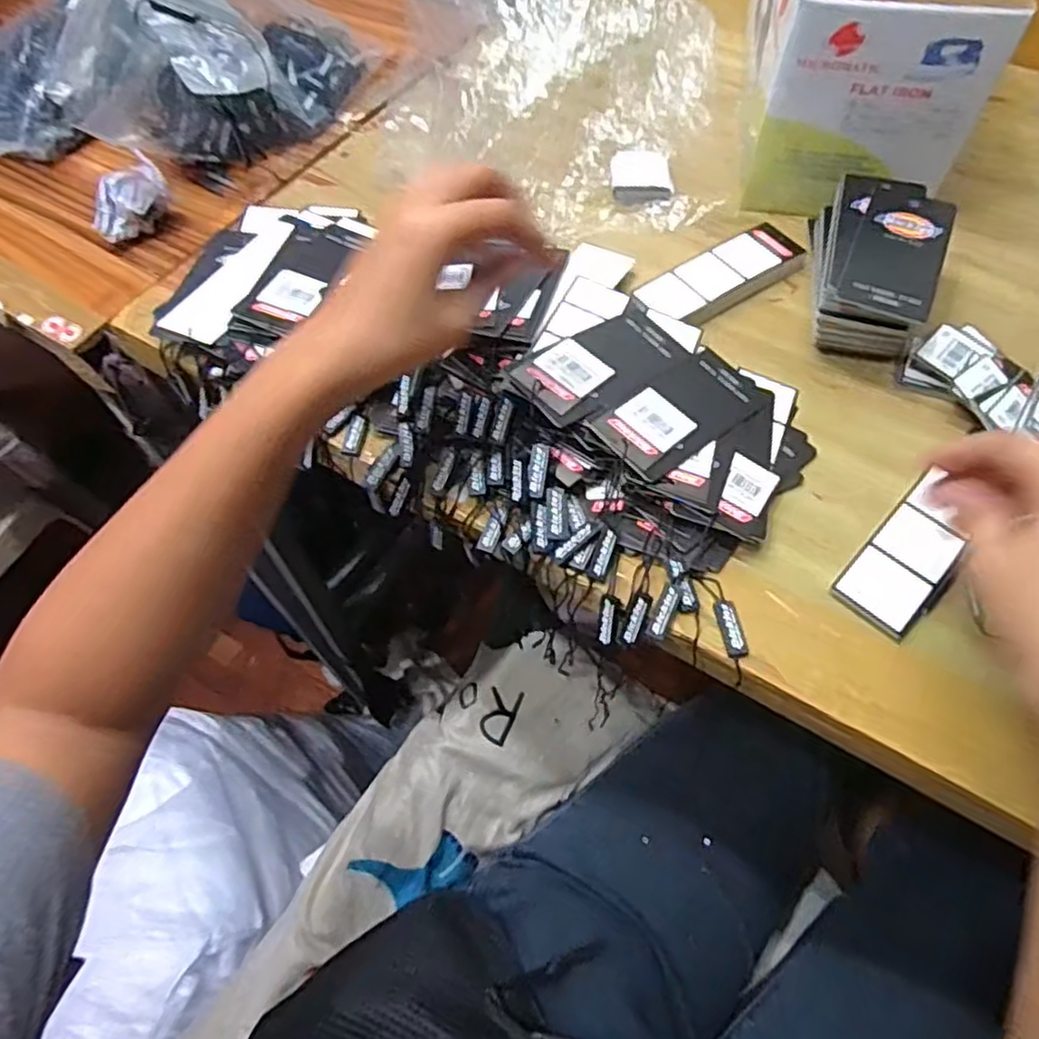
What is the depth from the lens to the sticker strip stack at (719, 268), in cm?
45.9
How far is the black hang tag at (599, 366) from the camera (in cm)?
39.6
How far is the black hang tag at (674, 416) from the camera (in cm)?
38.9
